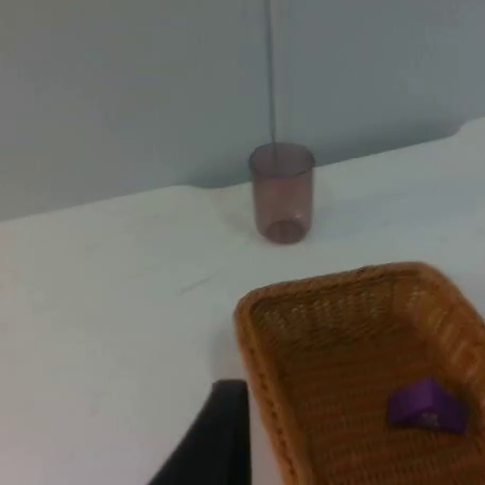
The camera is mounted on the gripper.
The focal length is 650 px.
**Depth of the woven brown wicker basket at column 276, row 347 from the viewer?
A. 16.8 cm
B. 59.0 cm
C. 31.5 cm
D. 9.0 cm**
B

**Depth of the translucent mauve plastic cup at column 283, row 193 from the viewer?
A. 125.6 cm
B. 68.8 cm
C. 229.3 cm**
B

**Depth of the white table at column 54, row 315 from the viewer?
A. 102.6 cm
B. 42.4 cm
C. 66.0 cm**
C

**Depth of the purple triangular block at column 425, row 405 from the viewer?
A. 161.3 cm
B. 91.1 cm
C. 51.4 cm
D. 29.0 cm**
C

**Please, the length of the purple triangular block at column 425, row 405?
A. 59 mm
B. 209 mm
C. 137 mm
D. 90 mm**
A

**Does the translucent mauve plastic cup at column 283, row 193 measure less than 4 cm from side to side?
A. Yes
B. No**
B

